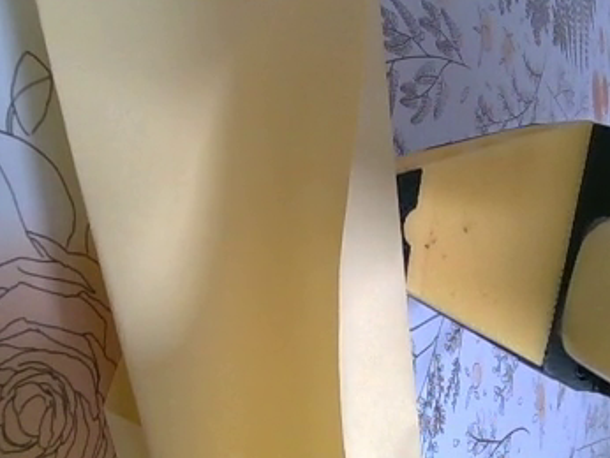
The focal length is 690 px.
range pixel (263, 78) to the folded paper at (219, 199): 1 in
the folded paper at (219, 199) depth (from camera): 4 in
depth to pixel (268, 398): 4 in
pixel (600, 455) depth from viewpoint: 17 in
pixel (145, 256) camera distance: 4 in
depth at pixel (270, 88): 5 in
